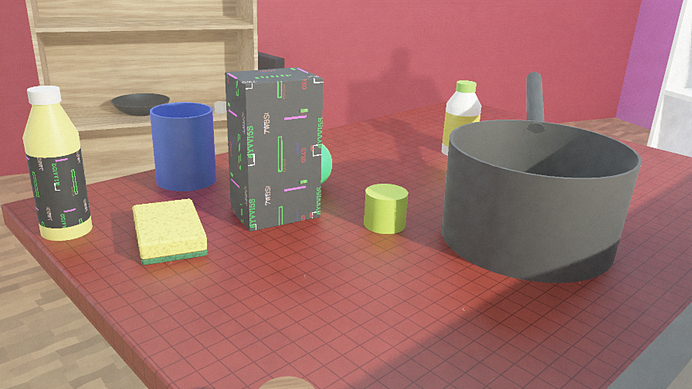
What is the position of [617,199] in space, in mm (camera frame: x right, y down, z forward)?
(266, 5, 577)

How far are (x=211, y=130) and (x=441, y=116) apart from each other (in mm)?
536

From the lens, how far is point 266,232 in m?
0.678

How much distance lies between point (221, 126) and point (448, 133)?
1443 millimetres

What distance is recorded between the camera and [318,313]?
534 mm

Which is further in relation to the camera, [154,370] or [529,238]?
[529,238]

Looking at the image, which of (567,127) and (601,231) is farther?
(567,127)

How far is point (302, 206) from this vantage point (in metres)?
0.702

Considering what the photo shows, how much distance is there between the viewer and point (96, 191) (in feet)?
2.523

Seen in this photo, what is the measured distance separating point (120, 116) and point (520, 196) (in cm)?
165.4

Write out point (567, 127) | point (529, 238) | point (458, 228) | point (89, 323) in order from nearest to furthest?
point (529, 238)
point (458, 228)
point (567, 127)
point (89, 323)

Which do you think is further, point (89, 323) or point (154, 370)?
point (89, 323)

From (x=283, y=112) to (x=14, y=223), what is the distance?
13.67 inches

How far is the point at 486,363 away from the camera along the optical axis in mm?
480

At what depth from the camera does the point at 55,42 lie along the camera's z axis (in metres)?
1.906

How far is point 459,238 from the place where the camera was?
638 millimetres

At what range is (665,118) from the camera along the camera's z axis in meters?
1.387

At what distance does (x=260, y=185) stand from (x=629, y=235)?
0.441 meters

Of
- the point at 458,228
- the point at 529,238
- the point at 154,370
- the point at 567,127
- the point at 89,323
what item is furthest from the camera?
the point at 89,323

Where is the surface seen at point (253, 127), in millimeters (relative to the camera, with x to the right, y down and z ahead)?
(-99, -72, 633)

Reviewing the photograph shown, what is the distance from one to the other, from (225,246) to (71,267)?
15.4 cm

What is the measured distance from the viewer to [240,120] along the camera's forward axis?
64.3 centimetres

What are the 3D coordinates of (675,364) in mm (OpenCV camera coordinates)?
(174, 90, 311)
